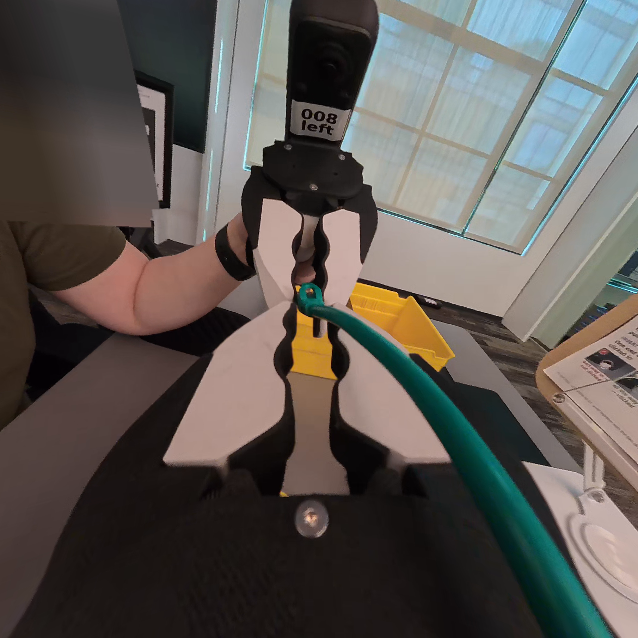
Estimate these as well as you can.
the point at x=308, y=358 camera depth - 44 cm
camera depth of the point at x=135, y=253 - 36 cm
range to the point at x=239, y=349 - 10 cm
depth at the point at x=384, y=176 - 268 cm
